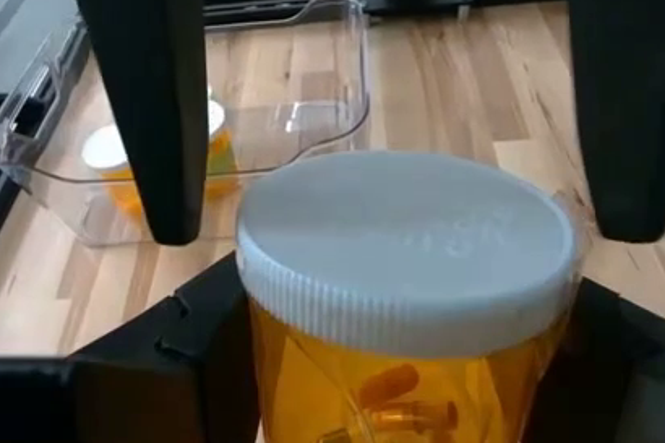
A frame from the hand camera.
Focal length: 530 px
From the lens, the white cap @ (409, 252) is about 7.0 cm away.
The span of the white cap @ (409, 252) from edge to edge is 4.5 cm.
